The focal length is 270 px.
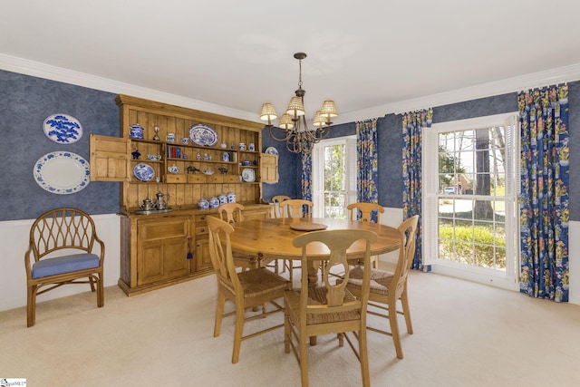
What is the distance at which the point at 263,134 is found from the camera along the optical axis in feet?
17.6

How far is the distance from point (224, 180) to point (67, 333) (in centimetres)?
262

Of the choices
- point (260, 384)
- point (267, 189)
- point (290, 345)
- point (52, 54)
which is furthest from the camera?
point (267, 189)

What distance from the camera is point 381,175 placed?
458cm

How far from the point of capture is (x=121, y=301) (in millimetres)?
3061

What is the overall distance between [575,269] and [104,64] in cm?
564

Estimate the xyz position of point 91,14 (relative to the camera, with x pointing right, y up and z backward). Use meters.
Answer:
(-1.52, 1.37, -2.06)

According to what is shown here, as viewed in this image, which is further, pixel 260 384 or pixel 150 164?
pixel 150 164

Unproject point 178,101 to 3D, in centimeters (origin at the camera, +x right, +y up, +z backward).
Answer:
(-165, 137, -400)

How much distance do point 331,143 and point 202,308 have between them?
375 centimetres

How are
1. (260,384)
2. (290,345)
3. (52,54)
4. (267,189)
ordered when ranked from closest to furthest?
(260,384)
(290,345)
(52,54)
(267,189)

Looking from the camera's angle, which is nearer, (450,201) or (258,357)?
(258,357)

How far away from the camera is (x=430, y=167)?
407 cm

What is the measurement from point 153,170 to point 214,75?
161 centimetres

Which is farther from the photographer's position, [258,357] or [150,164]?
[150,164]

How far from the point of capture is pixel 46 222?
3.03 metres

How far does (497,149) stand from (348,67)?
7.73 feet

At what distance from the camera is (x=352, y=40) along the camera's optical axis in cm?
244

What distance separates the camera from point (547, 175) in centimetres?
309

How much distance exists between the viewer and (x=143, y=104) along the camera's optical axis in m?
3.49

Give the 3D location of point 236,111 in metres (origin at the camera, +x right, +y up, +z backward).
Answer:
(-0.93, 1.42, -4.73)

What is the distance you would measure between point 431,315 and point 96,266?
138 inches

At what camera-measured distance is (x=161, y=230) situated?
3.45m
